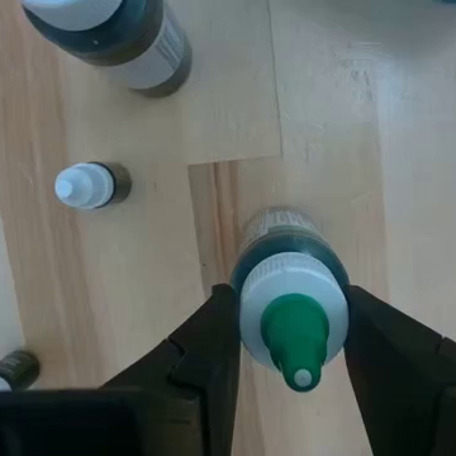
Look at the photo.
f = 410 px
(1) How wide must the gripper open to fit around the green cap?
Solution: 0.013 meters
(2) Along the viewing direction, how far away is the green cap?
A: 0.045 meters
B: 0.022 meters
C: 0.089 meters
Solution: C
